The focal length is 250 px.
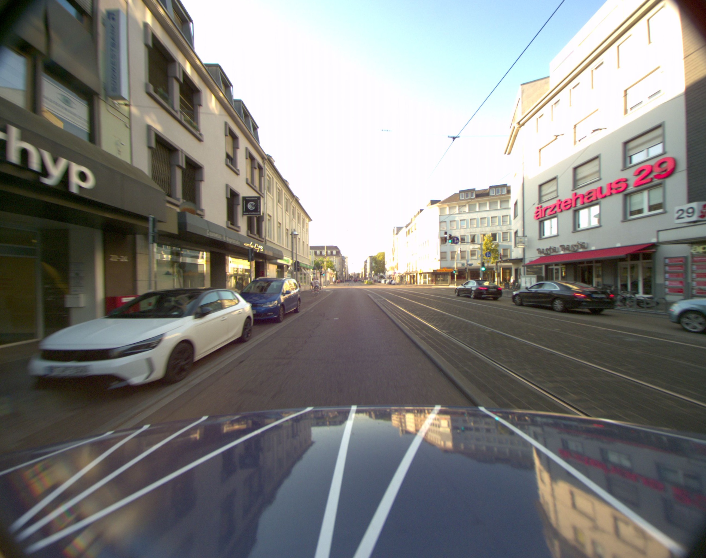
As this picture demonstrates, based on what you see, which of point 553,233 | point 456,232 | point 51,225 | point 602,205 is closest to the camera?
point 51,225

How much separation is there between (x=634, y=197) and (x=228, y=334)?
2196 cm

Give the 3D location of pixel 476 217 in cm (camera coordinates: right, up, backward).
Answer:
(2353, 1232, -4764)

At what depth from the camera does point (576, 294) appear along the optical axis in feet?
33.6

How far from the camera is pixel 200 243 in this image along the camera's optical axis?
982 centimetres

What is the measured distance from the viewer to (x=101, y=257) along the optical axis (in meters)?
6.83

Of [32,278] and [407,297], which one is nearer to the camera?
[32,278]

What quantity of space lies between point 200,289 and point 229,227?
3.98m

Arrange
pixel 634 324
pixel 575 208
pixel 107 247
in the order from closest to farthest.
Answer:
pixel 107 247 < pixel 634 324 < pixel 575 208

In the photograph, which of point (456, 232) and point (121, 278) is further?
point (456, 232)

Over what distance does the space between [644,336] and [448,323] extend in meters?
4.76

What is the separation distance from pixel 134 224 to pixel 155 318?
8.74ft

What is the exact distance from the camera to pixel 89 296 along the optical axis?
21.8 ft

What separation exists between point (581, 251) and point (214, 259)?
24.0 m

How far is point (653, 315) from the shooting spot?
10258 millimetres

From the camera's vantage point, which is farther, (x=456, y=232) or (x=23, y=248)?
(x=456, y=232)

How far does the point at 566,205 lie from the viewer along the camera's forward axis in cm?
1872

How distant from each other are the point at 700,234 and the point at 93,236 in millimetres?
21914

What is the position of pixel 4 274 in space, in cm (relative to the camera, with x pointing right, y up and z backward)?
(-1030, 22, -729)

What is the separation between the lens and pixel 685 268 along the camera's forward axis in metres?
12.1

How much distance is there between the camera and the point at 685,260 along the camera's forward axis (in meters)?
12.1

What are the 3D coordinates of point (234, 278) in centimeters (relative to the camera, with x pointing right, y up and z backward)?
(-745, 24, -1546)

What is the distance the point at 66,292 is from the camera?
658 centimetres
